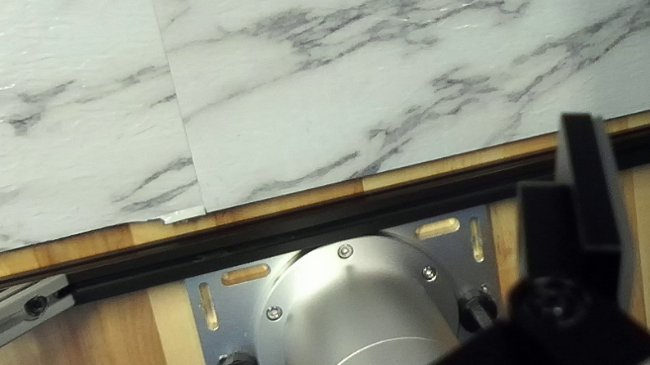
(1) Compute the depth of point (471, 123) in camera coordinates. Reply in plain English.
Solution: Point (471, 123) is at a depth of 52.1 centimetres.
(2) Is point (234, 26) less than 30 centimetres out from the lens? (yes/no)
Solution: no
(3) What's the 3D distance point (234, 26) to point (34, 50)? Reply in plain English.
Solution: The actual distance between point (234, 26) and point (34, 50) is close to 10.1 centimetres.
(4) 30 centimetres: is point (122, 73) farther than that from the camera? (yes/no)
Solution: yes
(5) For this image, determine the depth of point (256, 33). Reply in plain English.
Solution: The distance from the camera to point (256, 33) is 48.8 centimetres.
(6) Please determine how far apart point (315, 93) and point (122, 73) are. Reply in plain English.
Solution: The Euclidean distance from point (315, 93) to point (122, 73) measures 10.3 centimetres.
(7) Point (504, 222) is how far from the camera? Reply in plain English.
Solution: The distance from the camera to point (504, 222) comes out to 54.4 centimetres.
